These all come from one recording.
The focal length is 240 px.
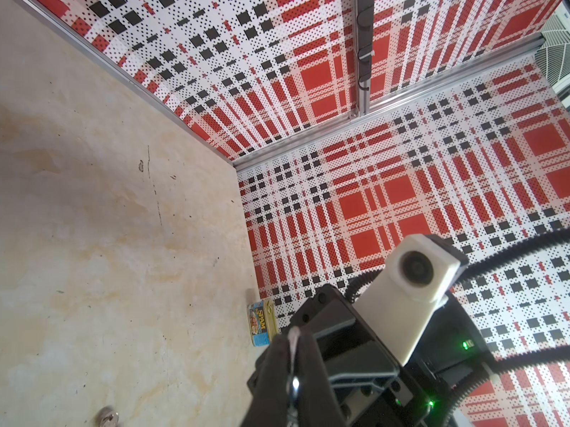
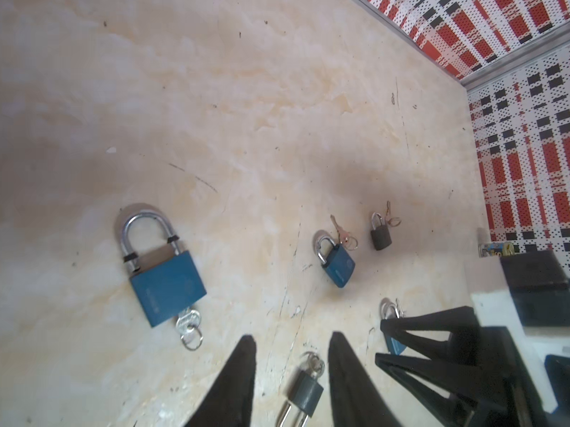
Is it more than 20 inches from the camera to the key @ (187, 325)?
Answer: No.
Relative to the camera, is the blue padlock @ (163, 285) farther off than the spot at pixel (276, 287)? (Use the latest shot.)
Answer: No.
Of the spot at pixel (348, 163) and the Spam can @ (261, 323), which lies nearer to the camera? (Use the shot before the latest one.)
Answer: Spam can @ (261, 323)
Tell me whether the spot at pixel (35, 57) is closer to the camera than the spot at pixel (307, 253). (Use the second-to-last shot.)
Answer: Yes.
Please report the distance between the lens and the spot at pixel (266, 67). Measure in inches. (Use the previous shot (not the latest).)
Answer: 21.7
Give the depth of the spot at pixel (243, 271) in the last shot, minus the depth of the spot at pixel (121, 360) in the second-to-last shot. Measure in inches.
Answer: -2.4
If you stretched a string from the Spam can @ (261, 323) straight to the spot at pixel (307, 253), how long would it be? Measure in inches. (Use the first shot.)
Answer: 9.6
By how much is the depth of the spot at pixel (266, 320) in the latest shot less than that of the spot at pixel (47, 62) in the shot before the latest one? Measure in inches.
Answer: 3.1
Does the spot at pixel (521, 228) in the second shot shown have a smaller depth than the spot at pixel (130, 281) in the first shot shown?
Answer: No.
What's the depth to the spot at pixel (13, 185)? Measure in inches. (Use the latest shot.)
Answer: 6.4
